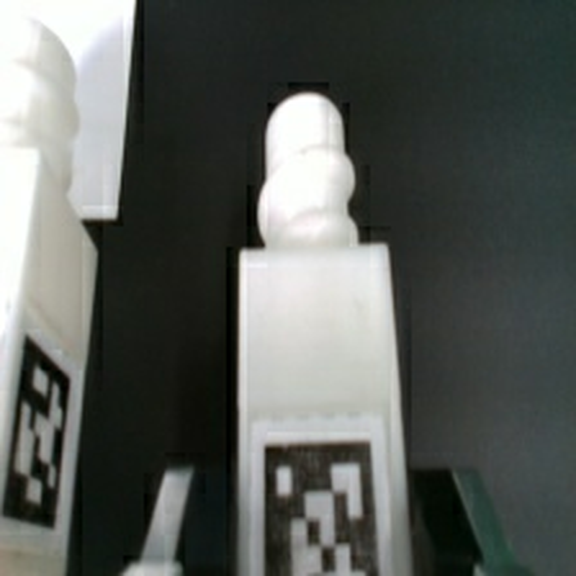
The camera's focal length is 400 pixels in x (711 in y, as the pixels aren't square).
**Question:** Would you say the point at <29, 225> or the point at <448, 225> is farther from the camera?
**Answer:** the point at <448, 225>

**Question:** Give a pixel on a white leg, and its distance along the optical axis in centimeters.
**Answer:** <320, 335>, 7.7 cm

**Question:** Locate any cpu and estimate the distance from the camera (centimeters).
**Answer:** I don't see the cpu anywhere in the frame.

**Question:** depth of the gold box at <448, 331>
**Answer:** I can't spot any gold box.

